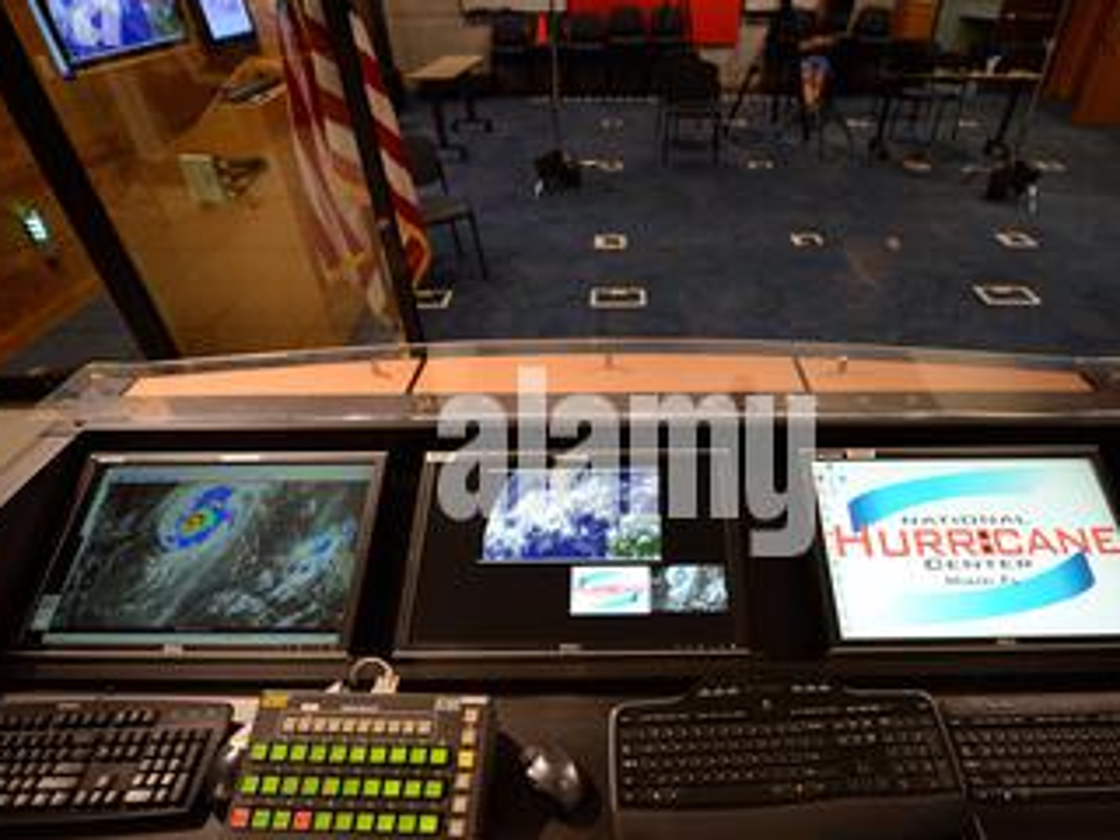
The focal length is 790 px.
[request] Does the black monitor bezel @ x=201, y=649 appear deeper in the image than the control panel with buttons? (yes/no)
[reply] yes
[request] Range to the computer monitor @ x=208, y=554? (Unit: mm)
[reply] 1017
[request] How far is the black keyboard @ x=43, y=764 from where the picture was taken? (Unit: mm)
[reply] 879
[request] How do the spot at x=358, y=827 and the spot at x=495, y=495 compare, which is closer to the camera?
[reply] spot at x=358, y=827
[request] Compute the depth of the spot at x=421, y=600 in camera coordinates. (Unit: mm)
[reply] 994
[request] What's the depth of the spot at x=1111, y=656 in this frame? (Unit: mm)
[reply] 984
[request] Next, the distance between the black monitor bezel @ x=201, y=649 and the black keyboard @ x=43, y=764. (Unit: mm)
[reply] 193
